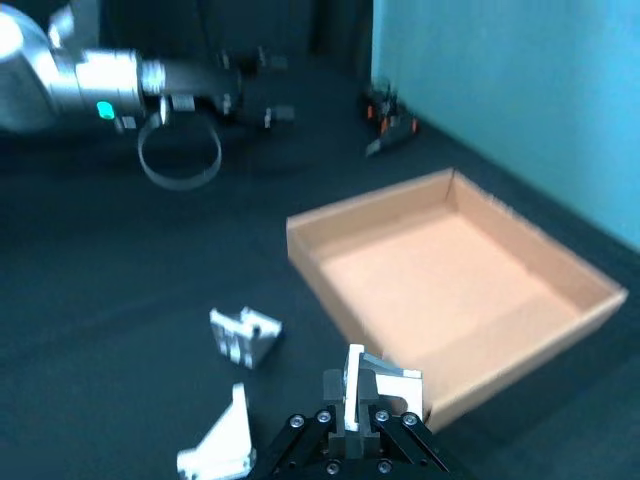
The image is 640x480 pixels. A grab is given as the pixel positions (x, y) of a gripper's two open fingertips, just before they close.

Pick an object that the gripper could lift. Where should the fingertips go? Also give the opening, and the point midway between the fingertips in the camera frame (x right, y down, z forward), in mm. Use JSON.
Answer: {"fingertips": [[200, 319], [290, 364]], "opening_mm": 82, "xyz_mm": [-57, 75, 294]}

